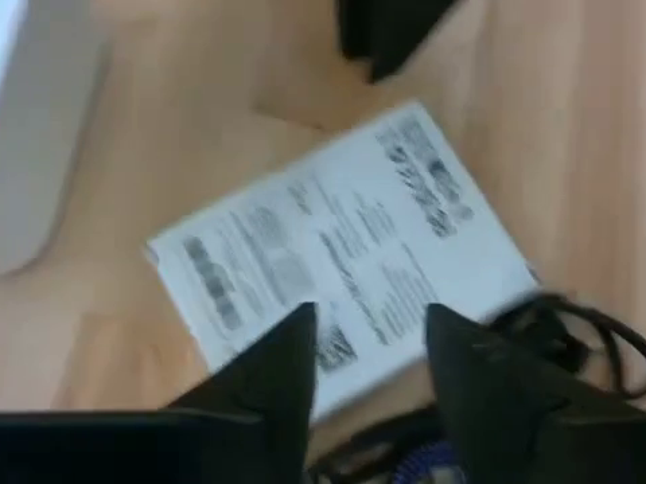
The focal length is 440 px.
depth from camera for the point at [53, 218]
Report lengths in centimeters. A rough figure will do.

17 cm

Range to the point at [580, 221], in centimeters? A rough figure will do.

17 cm

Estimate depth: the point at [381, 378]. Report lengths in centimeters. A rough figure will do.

16 cm

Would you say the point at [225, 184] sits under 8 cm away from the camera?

nope

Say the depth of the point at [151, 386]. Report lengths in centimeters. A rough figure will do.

16 cm

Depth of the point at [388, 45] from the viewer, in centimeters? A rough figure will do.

16 cm

